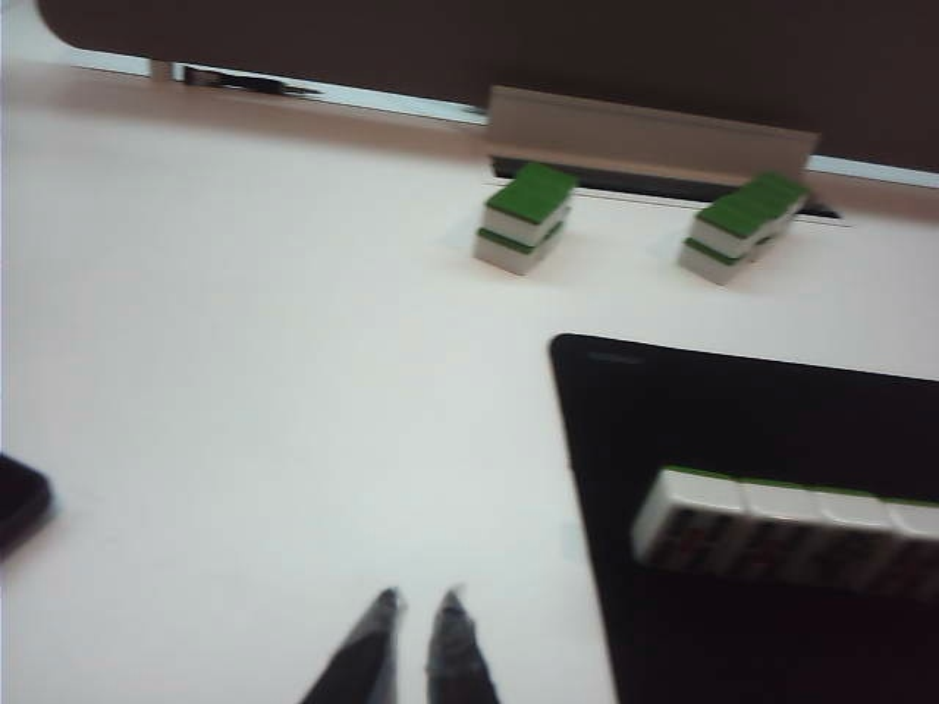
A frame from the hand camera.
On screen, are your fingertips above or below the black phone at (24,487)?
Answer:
below
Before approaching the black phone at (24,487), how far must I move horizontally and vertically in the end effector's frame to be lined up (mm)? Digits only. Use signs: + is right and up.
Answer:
[-171, -93]
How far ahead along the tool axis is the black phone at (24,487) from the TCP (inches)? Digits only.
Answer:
5.4
